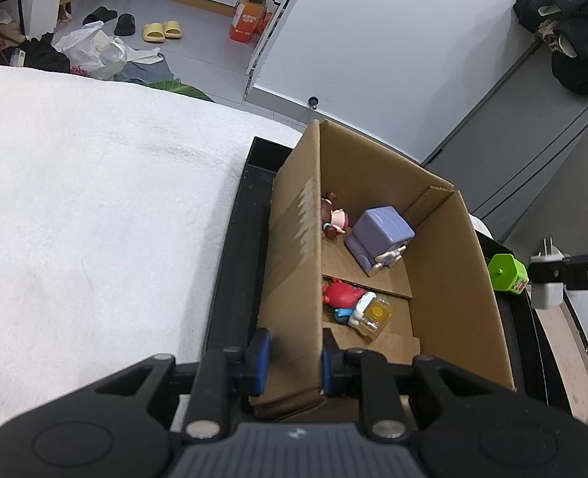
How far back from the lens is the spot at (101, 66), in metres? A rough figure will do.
I'd estimate 0.80 metres.
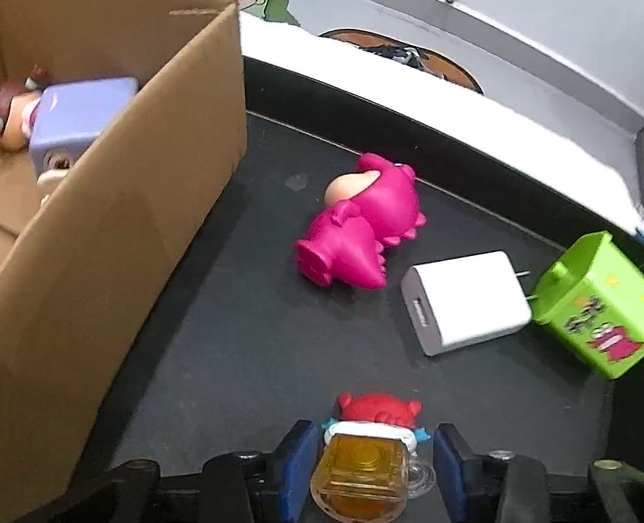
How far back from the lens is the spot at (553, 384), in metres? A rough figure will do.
I'd estimate 0.22 metres.
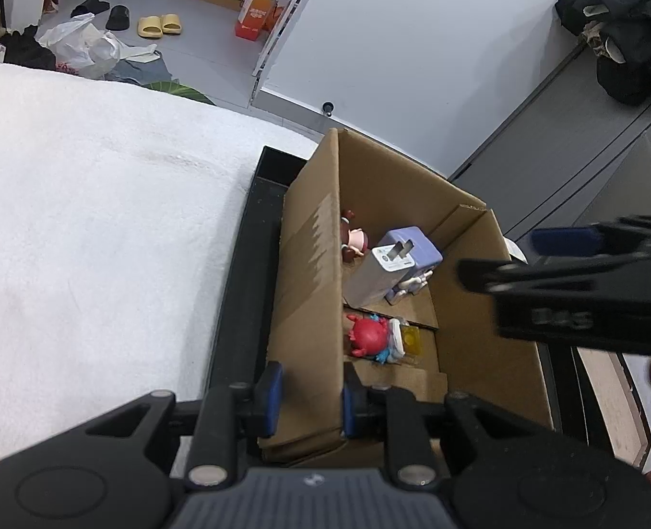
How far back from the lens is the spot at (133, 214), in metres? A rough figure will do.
I'd estimate 0.23 metres.
